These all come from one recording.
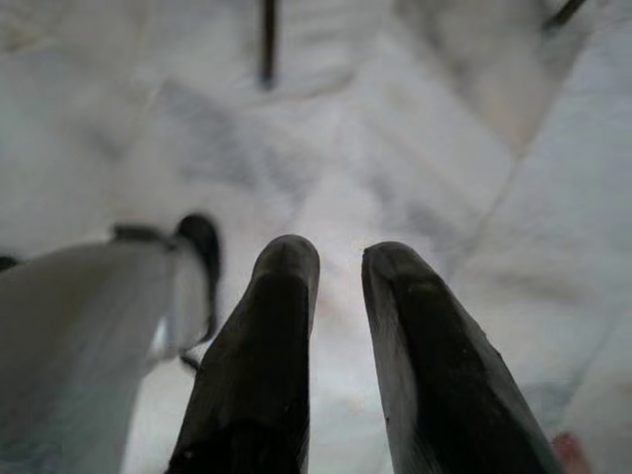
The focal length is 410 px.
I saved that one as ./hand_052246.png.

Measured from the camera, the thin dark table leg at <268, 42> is 511 millimetres away.
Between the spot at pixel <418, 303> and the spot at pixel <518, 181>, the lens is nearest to the spot at pixel <418, 303>.
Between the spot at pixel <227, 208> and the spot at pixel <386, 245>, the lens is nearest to the spot at pixel <386, 245>.
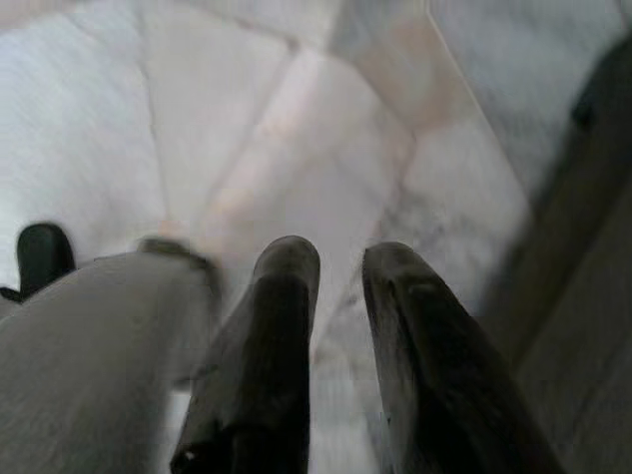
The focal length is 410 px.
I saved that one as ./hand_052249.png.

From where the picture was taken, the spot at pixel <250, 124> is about 605 millimetres away.
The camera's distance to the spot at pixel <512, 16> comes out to 636 millimetres.
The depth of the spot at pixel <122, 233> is 595 millimetres.
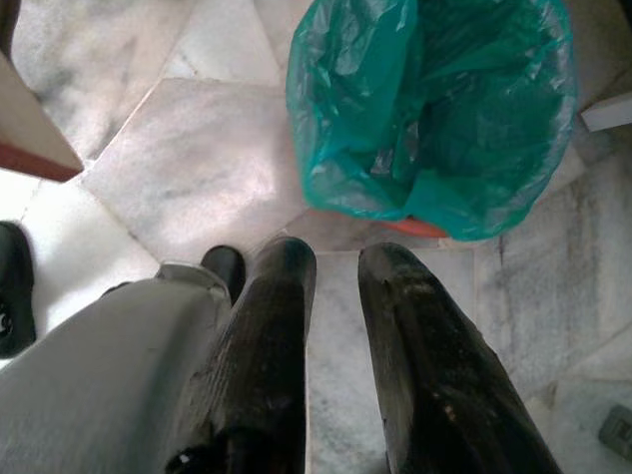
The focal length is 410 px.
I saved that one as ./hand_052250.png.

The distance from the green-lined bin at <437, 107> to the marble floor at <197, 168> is 355 millimetres.
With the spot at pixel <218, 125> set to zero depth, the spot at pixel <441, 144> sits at -92 millimetres.
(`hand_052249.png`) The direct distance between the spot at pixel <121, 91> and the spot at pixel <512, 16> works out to 616 millimetres.
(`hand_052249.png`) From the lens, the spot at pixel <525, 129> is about 687 millimetres away.
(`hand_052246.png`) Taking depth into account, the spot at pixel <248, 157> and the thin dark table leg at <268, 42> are 151 millimetres apart.
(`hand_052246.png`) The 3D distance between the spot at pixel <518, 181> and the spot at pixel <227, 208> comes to 436 millimetres.
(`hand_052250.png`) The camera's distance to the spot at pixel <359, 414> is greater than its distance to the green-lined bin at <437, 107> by 120 millimetres.
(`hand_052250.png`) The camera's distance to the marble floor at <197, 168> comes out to 602 millimetres.
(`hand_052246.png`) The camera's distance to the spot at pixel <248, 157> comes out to 562 millimetres.
